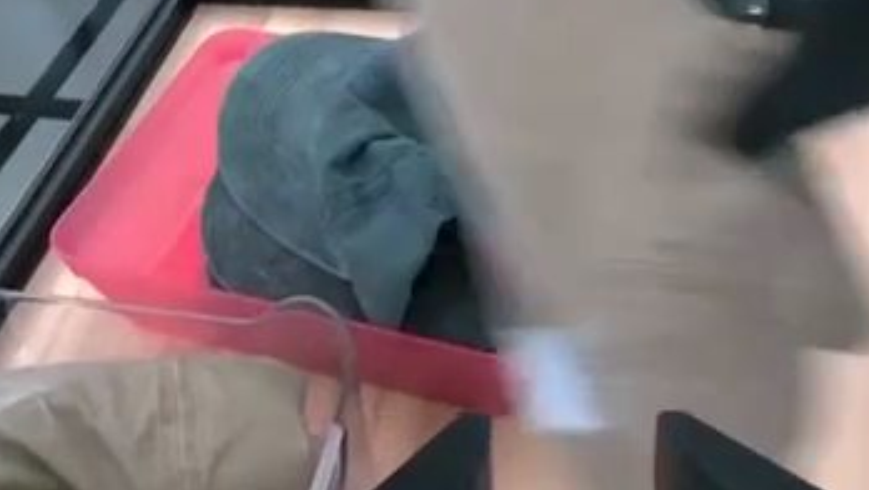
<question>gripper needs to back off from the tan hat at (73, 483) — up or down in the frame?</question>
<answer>up</answer>
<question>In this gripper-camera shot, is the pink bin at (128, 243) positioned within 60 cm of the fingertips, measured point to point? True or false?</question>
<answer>true</answer>
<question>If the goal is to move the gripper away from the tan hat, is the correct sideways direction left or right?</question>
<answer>right</answer>
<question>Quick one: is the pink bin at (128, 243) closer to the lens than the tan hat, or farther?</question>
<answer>farther</answer>
